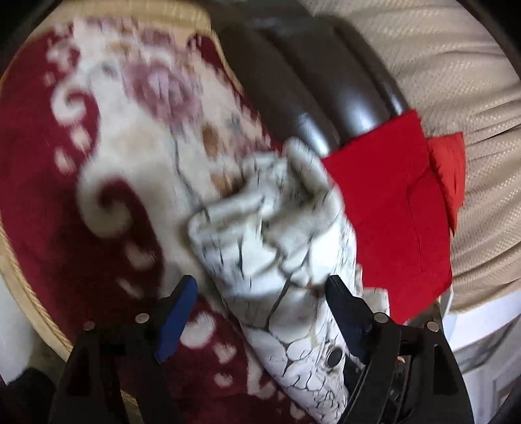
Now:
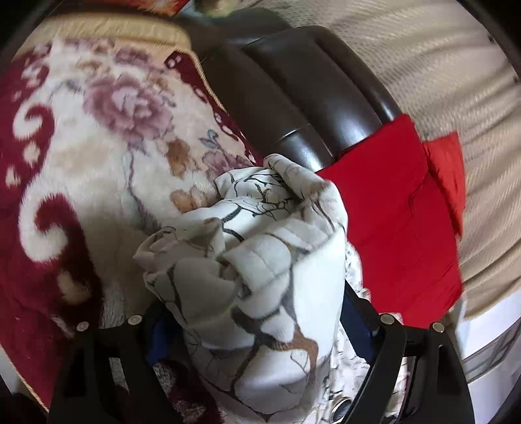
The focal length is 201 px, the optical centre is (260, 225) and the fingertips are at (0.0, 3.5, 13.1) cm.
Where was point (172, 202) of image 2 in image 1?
[212, 182]
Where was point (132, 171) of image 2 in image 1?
[177, 154]
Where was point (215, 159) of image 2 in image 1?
[239, 142]
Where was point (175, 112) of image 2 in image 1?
[203, 97]
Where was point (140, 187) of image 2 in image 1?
[186, 169]
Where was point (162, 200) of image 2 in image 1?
[205, 181]
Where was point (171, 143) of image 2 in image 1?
[203, 128]
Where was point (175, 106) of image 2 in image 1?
[202, 91]
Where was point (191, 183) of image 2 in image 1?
[222, 165]
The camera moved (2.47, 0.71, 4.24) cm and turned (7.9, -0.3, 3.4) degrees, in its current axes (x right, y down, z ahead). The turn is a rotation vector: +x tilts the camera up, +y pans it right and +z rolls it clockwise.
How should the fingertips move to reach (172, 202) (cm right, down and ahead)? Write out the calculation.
Match in image 1: (212, 182)
Lens distortion: too large to triangulate
Estimated depth ≈ 15.9 cm
Right of the camera ≈ -7.5 cm
Down from the camera ≈ -2.0 cm
Offset = (right, down, depth) − fingertips = (-7.5, -2.0, 15.9) − (0.0, 3.5, 13.1) = (-7.5, -5.5, 2.8) cm
Would the fingertips close on that exact spot? no
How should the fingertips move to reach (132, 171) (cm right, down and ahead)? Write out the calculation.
Match in image 1: (177, 154)
Lens distortion: too large to triangulate
Estimated depth ≈ 13.8 cm
Right of the camera ≈ -10.6 cm
Down from the camera ≈ -4.5 cm
Offset = (right, down, depth) − fingertips = (-10.6, -4.5, 13.8) − (0.0, 3.5, 13.1) = (-10.6, -8.0, 0.7) cm
Would the fingertips close on that exact spot? no
